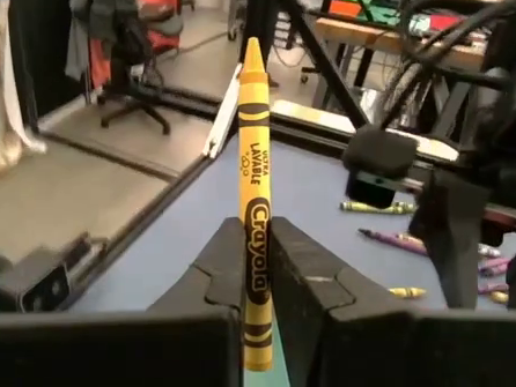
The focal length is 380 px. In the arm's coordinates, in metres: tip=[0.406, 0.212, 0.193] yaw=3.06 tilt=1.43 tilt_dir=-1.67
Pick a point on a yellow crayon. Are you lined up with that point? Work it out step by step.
Yellow crayon: at (252, 144)
Spot straight below the gripper: (254, 243)
Offset right in the image ≈ -0.004 m
Offset up in the image ≈ 0.007 m
Image right, in the arm's axes = (cos(yaw), sin(yaw)) = (cos(3.06), sin(3.06)) = (-0.997, 0.082)
Image up, in the arm's axes = (-sin(yaw), cos(yaw)) = (-0.082, -0.997)
Move = offset right · image right + offset up · image up = -0.004 · (-0.997, 0.082) + 0.007 · (-0.082, -0.997) = (0.003, -0.007) m
Target = tip + move = (0.406, 0.212) + (0.003, -0.007) = (0.409, 0.205) m
Distance to move = √(0.003² + (-0.007)²) = 0.008 m
Lined up (within 0.02 m)? 0.008 < 0.02, so yes
